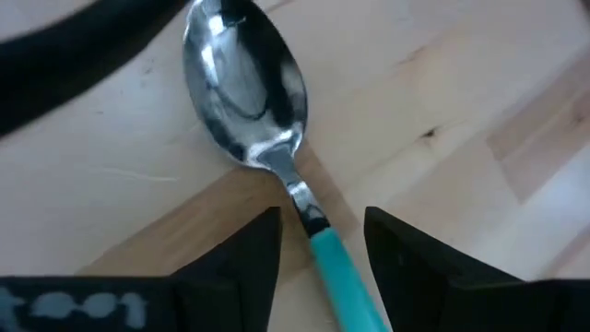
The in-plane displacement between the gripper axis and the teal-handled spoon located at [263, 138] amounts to 2.2 centimeters to the left and 3.0 centimeters up.
